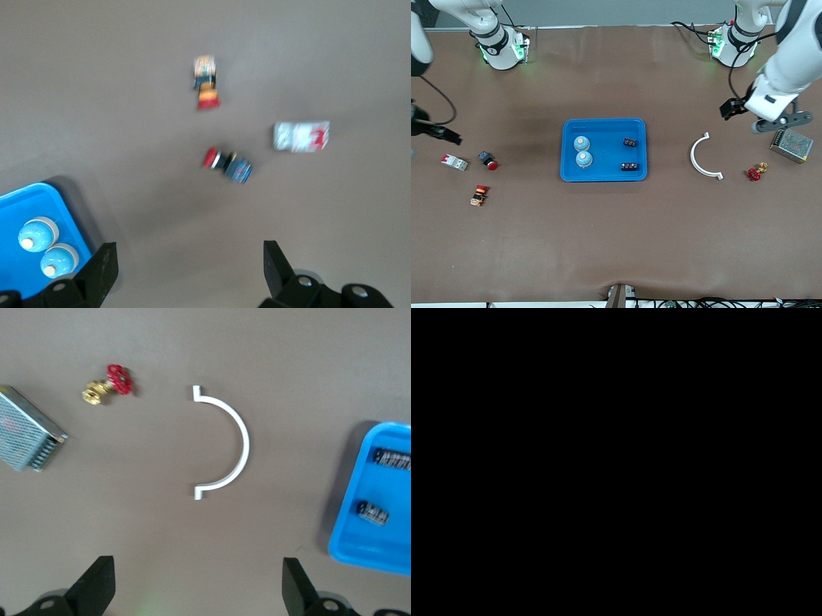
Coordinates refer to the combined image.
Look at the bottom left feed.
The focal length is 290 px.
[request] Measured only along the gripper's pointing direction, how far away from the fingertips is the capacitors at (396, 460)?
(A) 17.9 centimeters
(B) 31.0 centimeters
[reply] B
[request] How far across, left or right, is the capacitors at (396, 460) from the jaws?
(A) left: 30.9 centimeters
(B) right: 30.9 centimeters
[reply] B
